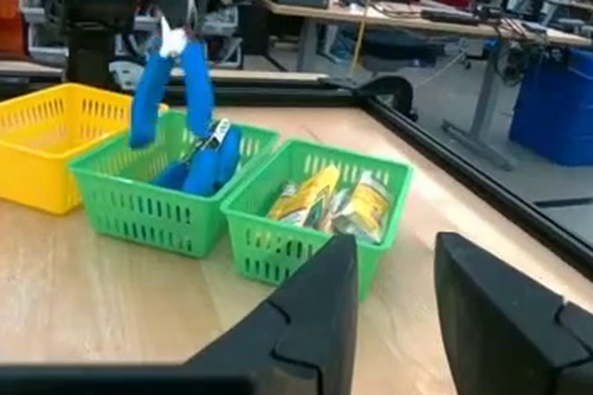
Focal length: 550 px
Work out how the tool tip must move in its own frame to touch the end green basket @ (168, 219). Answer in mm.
Left 130 millimetres, down 112 millimetres, forward 240 millimetres.
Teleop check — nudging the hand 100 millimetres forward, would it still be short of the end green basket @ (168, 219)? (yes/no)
Yes.
